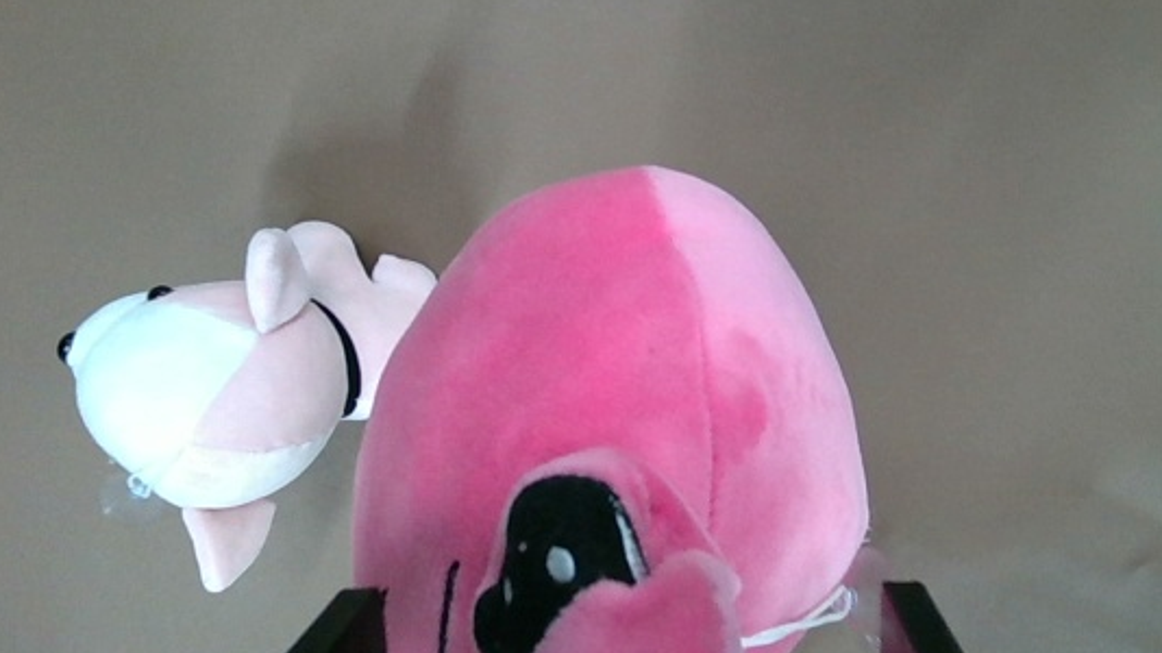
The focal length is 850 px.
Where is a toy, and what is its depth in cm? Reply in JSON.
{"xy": [612, 495], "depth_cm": 13.8}
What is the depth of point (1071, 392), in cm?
57.4
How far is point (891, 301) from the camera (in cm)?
54.1
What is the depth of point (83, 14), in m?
0.45
